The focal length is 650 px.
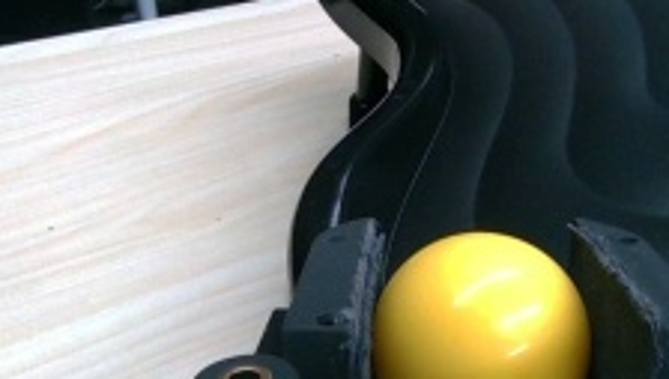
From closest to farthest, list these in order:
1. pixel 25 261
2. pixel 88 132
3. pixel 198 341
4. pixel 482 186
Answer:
pixel 482 186, pixel 198 341, pixel 25 261, pixel 88 132

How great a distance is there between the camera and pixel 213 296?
26.6 cm

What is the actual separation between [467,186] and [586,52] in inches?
2.35

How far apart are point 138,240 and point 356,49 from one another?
7.89 inches

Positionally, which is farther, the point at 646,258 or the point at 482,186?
the point at 482,186

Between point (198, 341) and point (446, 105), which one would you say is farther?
point (198, 341)

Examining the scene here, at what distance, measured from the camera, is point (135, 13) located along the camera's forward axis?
173.3cm

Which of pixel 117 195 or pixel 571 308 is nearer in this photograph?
pixel 571 308

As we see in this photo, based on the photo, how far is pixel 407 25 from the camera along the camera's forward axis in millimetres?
216

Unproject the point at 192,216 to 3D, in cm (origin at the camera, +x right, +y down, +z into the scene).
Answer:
(-6.3, 1.3, 30.2)

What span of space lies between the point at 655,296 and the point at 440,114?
0.11 meters

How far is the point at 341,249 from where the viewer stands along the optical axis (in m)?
0.10

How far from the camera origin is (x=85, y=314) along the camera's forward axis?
0.851 feet

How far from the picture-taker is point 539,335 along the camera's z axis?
82 millimetres

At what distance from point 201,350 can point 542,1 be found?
17.2 cm

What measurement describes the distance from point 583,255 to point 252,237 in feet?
0.70

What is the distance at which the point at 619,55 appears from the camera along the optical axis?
0.18 m

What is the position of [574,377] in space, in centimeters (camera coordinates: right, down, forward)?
(3.3, 2.6, 8.4)

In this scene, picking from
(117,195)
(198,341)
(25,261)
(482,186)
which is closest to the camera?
(482,186)

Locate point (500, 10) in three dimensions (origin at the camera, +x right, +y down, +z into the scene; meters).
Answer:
(0.054, -0.059, 0.210)

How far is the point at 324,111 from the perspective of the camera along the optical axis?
1.212 feet

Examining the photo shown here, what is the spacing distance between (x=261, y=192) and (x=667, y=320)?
0.842 feet

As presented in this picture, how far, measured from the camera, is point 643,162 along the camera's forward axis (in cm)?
14.9
